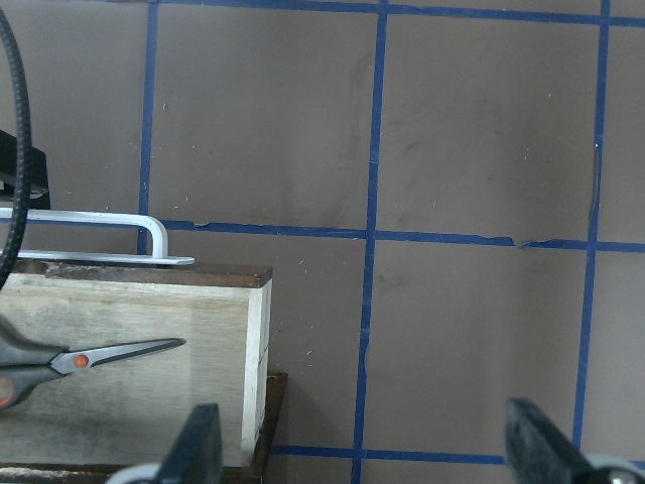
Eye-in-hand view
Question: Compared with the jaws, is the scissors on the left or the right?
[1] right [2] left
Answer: [2] left

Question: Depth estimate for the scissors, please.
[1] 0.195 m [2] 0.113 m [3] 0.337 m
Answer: [3] 0.337 m

